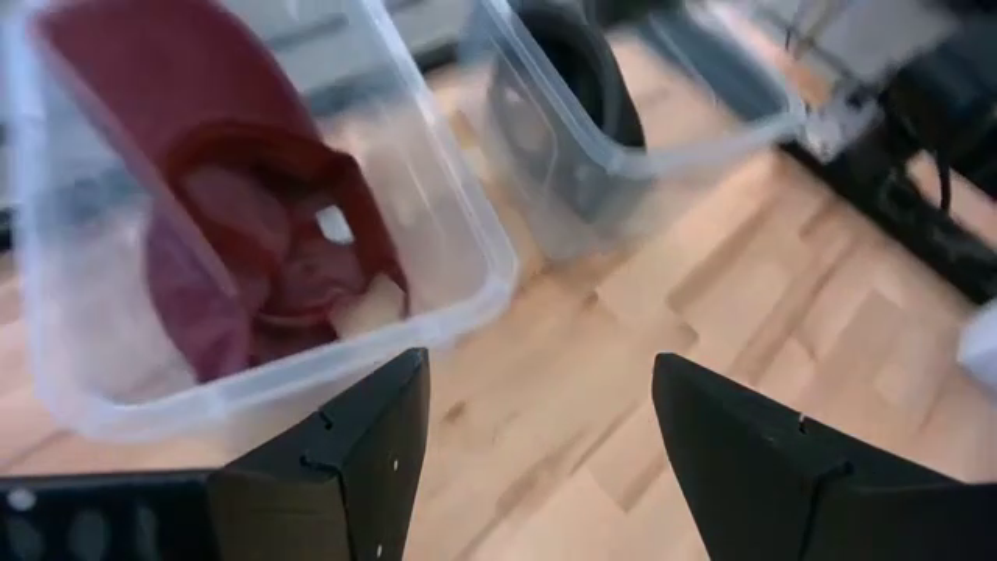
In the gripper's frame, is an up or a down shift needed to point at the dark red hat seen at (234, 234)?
Down.
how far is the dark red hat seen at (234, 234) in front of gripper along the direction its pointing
217 mm.
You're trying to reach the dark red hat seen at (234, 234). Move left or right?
Left.
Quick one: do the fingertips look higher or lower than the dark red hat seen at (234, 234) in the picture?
Lower.
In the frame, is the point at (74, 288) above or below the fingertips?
Above.
